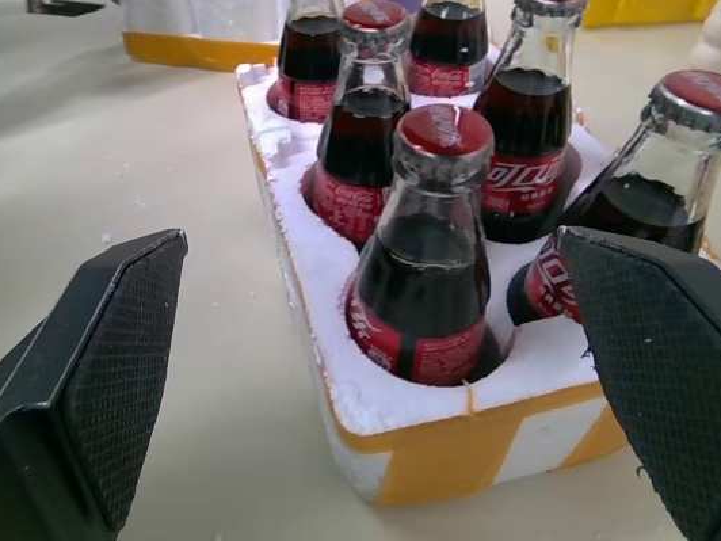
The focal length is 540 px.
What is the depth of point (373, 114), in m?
0.223
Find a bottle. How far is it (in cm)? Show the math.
Position in the image: (523, 101)
Opposite edges: (474, 105), (570, 113)
Size in pixels = sqrt((570 - 474)^2 + (113 - 105)^2) = 96 px
Real size: about 4.1 cm
Distance from the camera = focal length * real size / size in pixels = 540 * 4.1 / 96 = 23.1 cm
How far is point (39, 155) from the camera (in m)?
0.462
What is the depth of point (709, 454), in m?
0.065
